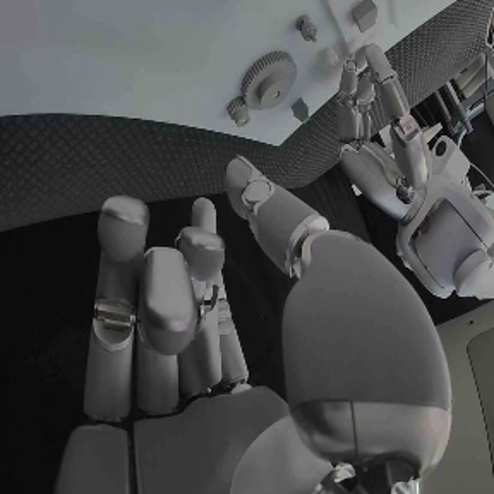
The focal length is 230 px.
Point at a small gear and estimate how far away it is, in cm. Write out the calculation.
Location: (270, 81)
Endpoints: (246, 104), (291, 59)
Apparent size = √((291 - 246)² + (104 - 59)²) = 64 px
Physical size ≈ 5.7 cm
Distance from the camera = focal length · physical size / apparent size = 230 · 5.7 / 64 = 20.5 cm
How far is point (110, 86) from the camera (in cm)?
13.0
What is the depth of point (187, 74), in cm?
16.1
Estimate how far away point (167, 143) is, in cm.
22.7
